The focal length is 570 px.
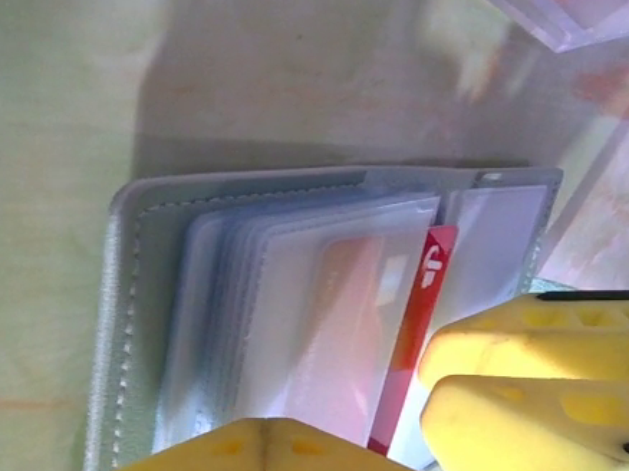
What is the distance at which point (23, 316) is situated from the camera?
0.239ft

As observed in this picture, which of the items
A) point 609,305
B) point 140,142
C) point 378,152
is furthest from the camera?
point 609,305

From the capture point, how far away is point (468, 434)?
0.378 ft

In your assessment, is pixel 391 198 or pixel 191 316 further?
pixel 391 198

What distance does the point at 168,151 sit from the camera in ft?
0.27

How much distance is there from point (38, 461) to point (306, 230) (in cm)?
5.5

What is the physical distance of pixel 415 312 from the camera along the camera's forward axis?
0.442 feet

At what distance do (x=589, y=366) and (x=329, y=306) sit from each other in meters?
0.07

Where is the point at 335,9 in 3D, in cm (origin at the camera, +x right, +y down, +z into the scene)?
(0.3, -3.9, 9.7)

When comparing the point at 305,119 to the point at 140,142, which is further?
the point at 305,119

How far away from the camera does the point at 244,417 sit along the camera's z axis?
0.305 ft

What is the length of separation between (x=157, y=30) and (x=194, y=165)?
0.02 metres

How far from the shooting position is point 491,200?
0.16 metres

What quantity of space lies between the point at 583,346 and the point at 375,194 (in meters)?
0.06

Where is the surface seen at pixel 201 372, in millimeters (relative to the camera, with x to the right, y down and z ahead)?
(-18, 22, 87)

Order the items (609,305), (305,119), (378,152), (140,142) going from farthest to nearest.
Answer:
(609,305)
(378,152)
(305,119)
(140,142)

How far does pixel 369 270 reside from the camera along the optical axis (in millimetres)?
110

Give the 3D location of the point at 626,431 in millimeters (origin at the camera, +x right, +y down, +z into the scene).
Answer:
(54, 34, 102)

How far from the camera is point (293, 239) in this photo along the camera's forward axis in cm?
8.8

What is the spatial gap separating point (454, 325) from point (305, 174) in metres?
0.07

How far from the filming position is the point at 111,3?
0.222ft

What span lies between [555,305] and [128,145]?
120 mm

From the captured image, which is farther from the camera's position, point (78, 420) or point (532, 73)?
point (532, 73)
